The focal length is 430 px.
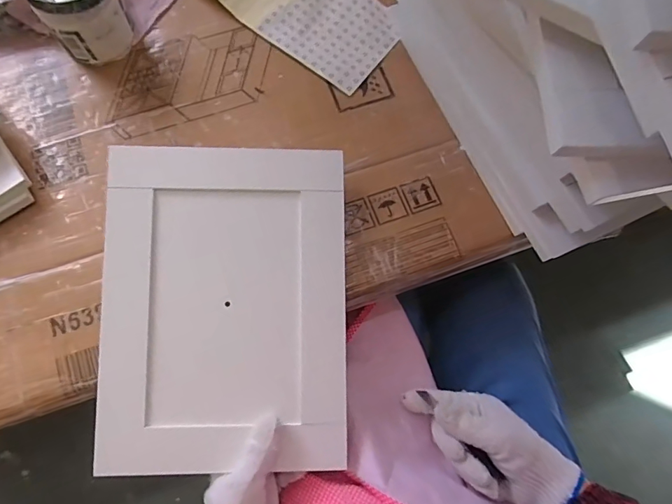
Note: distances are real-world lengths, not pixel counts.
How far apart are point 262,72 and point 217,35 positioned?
68 mm

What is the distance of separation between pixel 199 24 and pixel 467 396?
0.485m

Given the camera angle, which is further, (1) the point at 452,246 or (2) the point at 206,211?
(1) the point at 452,246

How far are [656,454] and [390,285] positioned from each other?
1196mm

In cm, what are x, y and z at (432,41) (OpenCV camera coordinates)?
(9.3, -20.6, 42.9)

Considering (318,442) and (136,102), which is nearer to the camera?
(318,442)

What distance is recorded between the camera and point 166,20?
45.9 cm

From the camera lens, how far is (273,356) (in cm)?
38.3

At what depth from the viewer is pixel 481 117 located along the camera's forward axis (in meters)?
0.416

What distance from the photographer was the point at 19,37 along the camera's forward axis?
17.31 inches

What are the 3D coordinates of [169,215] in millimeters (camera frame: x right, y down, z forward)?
(-154, -34, 381)

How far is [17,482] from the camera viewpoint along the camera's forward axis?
991 mm

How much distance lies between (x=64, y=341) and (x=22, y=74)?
0.293 metres

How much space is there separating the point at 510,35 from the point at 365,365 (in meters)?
0.315

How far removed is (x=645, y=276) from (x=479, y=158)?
1.278m

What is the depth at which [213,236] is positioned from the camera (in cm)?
38.5

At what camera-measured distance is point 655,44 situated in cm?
21.7

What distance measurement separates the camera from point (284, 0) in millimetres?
475

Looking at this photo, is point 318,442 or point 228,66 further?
point 228,66

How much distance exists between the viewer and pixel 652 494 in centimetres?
118.1

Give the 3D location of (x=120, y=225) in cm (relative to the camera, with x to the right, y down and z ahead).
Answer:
(-19.5, -2.4, 36.9)
